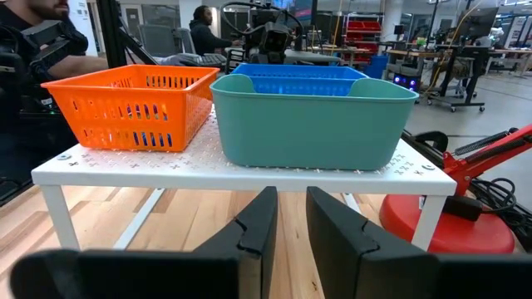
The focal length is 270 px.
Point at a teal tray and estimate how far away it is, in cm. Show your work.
Location: (302, 131)
Endpoints: (217, 119), (404, 125)
Size in pixels = √((404 − 217)² + (125 − 119)²) = 187 px
Real size ≈ 13.5 cm
Distance from the camera = focal length × real size ÷ size in pixels = 270 × 13.5 ÷ 187 = 19.5 cm
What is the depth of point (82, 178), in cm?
20.2
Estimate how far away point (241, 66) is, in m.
0.365
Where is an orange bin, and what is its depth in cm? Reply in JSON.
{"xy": [135, 107], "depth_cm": 21.3}
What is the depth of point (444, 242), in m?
0.309
